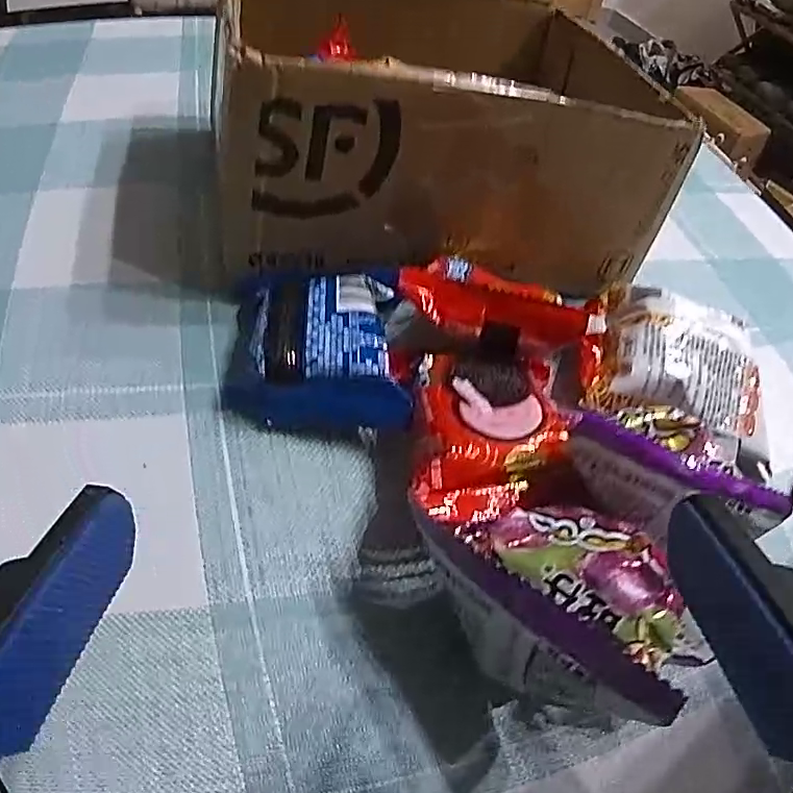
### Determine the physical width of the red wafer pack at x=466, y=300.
2.2 centimetres

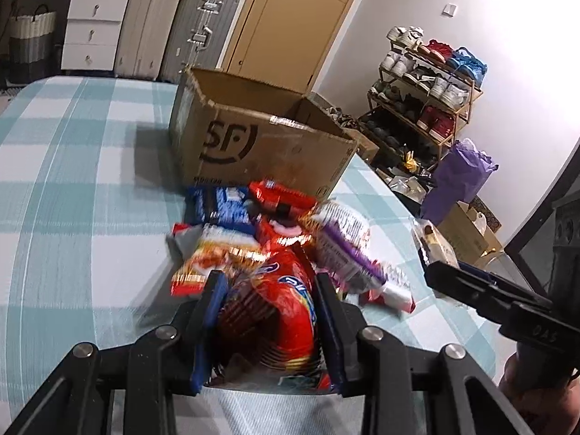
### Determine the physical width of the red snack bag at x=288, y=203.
2.8 centimetres

